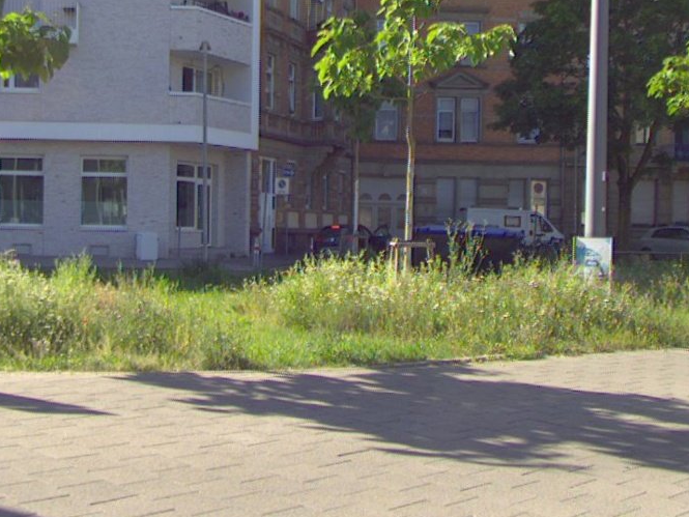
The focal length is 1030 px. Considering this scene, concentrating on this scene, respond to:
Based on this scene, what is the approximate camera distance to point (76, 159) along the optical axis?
3363 centimetres

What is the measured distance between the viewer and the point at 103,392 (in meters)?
7.60

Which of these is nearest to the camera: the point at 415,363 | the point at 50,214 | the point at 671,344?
the point at 415,363

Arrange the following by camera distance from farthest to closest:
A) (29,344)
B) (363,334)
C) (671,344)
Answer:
(671,344)
(363,334)
(29,344)

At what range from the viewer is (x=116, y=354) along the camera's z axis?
910 centimetres

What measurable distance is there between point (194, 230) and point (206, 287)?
56.0ft

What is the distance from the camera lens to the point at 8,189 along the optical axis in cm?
3745

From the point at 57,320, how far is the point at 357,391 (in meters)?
3.45

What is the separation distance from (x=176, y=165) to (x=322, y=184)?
1151 cm

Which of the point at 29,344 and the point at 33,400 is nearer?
the point at 33,400

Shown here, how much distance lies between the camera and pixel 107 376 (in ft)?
26.9

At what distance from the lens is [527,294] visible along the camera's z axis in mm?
12886

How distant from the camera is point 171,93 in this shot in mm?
33542

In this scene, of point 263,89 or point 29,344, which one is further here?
point 263,89

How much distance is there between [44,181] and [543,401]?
2783cm

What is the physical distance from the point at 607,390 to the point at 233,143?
91.8 feet

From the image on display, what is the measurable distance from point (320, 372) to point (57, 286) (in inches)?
164

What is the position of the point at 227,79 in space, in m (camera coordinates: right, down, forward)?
(-4.33, -6.32, 37.31)

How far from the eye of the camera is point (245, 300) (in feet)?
47.3

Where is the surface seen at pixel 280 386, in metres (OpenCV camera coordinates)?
(-0.53, 0.98, 8.23)

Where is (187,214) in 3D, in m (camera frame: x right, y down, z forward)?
(-6.09, -1.61, 39.01)

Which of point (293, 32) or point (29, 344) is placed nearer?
point (29, 344)

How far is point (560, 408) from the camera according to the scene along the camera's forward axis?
8052 mm
